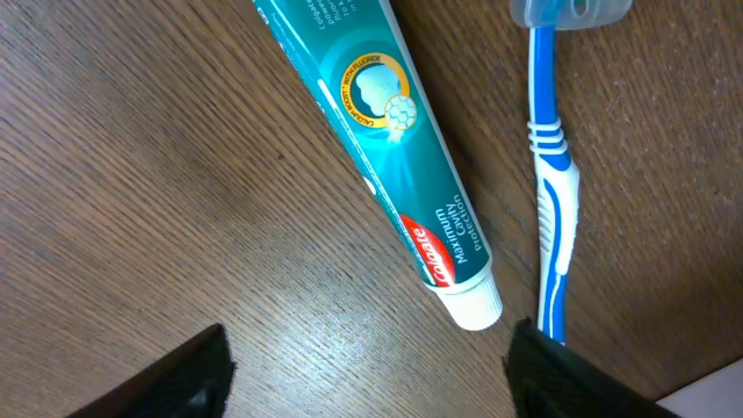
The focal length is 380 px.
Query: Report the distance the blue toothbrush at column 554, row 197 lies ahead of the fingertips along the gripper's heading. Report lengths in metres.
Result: approximately 0.026 meters
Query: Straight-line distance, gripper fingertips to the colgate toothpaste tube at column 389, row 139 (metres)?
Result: approximately 0.051 meters
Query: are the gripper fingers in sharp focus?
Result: no, they're blurry
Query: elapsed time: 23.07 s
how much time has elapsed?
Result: 23.07 seconds have elapsed.
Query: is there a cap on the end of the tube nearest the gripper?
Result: yes, there's a white cap on it.
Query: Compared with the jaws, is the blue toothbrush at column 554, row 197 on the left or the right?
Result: right
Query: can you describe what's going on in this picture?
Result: a teal and red tube of toothpaste and a blue and white toothbrush are lying on a brown wood-grain surface. two dark gripper fingers poke in from the bottom edge, and there's a pale grey object in the bottom right corner.
